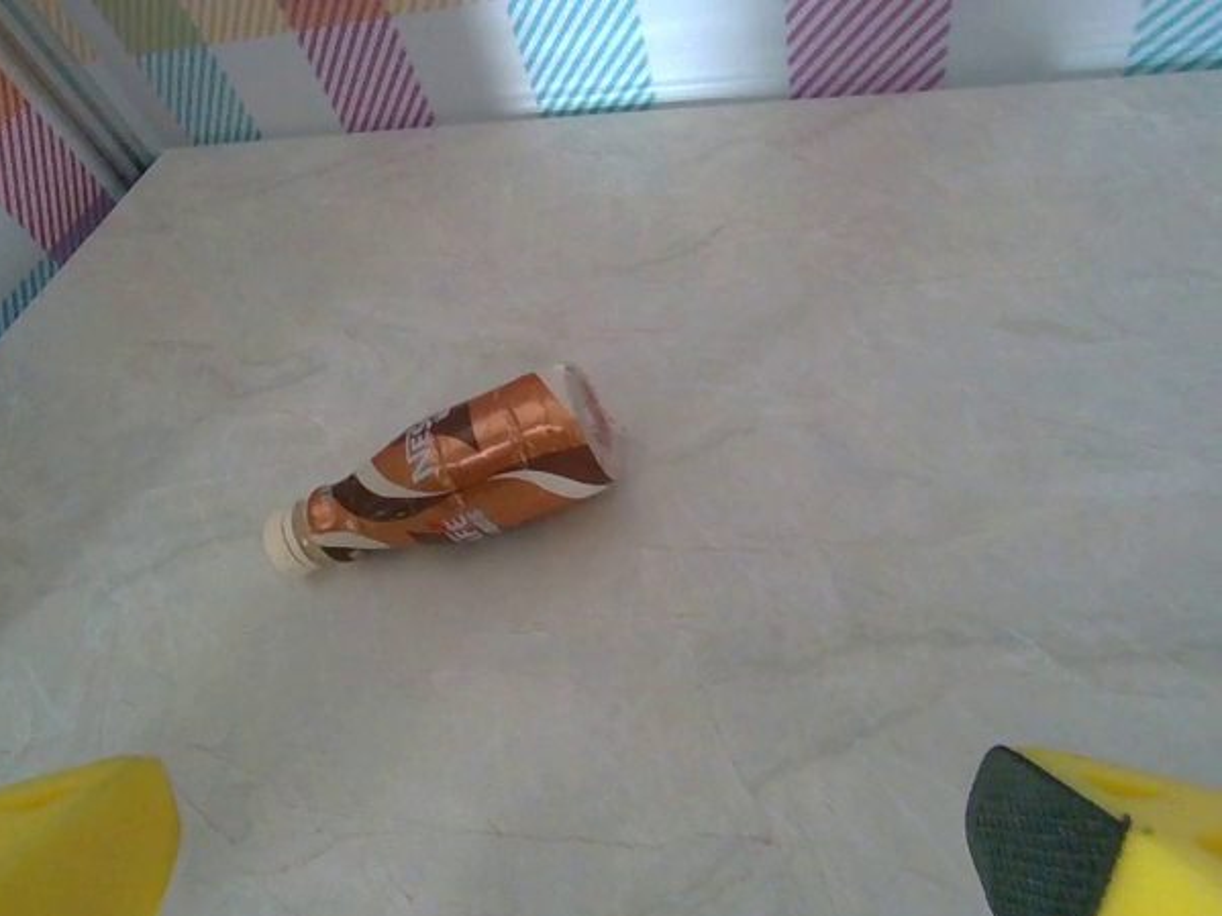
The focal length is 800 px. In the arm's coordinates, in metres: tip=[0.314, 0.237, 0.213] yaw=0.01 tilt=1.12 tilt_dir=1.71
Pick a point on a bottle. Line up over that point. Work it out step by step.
Bottle: pixel (457, 484)
Spot straight below the gripper: below the image
Gap right in the image ≈ -0.086 m
Gap up in the image ≈ 0.174 m
Image right, in the arm's axes = (cos(yaw), sin(yaw)) = (cos(0.01), sin(0.01)) = (1.000, 0.010)
Image up, in the arm's axes = (-sin(yaw), cos(yaw)) = (-0.010, 1.000)
Move = gap right * image right + gap up * image up = -0.086 * (1.000, 0.010) + 0.174 * (-0.010, 1.000) = (-0.088, 0.173) m
Target = tip + move = (0.314, 0.237) + (-0.088, 0.173) = (0.226, 0.410) m
Length of the move = sqrt((-0.088)^2 + 0.173^2) = 0.194 m
Lined up already (within 0.02 m)? 0.194 >= 0.02, so no
